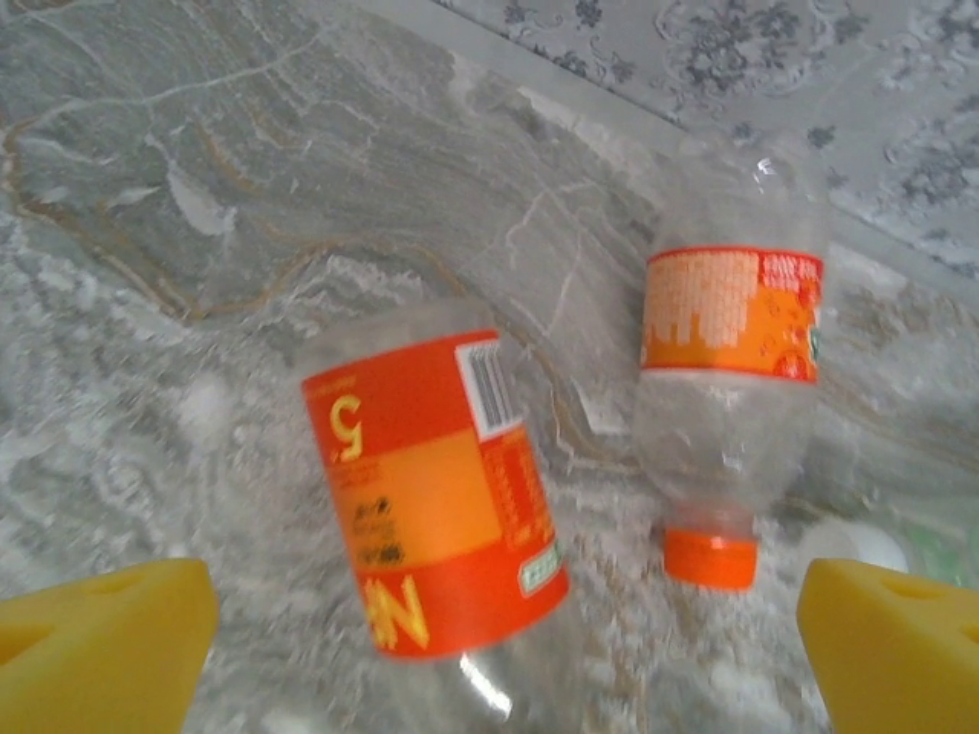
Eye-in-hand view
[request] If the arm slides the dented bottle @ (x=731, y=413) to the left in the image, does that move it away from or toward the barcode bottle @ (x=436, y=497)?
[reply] toward
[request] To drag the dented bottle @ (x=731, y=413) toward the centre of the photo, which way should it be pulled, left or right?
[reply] left
